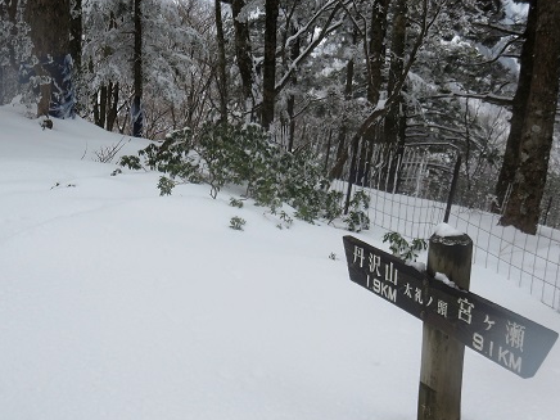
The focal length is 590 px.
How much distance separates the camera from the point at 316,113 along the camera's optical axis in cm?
2140

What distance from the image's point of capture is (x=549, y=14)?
8.19 meters

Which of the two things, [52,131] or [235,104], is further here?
[235,104]

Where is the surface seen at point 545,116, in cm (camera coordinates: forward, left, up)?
(818, -360, 127)

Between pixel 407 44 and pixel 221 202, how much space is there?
13544 millimetres

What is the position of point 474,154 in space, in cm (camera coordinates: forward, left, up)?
(2174, -707, 200)

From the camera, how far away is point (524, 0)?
1244 cm

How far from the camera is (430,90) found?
1549cm

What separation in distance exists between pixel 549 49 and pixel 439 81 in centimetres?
997

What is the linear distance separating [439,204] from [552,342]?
7.10 m

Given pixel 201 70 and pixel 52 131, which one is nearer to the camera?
pixel 52 131

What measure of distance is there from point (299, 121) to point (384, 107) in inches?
550

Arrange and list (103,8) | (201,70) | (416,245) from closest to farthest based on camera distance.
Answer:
(416,245) → (103,8) → (201,70)

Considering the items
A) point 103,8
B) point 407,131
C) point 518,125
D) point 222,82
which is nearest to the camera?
point 518,125

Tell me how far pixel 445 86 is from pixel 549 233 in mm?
7300

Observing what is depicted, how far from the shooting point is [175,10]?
1637 centimetres

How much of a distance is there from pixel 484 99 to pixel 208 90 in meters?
13.0

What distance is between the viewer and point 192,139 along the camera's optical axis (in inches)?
322

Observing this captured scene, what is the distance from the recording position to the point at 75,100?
12.1 metres

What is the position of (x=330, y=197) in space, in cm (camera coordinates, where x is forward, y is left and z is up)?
(773, -66, 17)

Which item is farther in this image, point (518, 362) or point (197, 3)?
point (197, 3)

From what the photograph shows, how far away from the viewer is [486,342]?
2.32 metres

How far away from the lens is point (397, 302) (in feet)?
9.25
